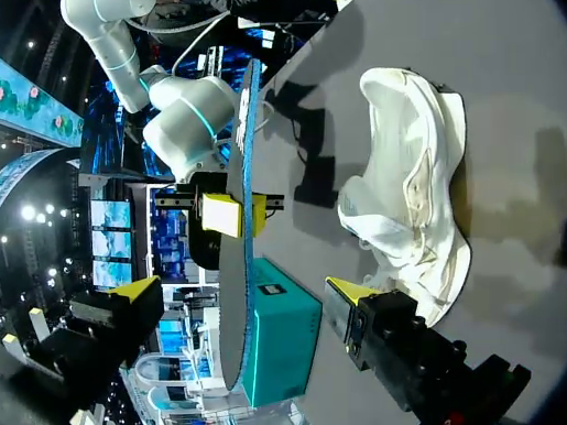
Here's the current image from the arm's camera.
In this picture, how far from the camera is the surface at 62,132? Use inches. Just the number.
125.9
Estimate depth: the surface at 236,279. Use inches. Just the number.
6.0
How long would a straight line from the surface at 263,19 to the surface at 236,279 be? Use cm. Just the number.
164.0
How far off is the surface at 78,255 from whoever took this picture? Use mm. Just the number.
4556
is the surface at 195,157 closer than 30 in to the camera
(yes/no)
Yes
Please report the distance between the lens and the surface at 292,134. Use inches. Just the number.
23.1
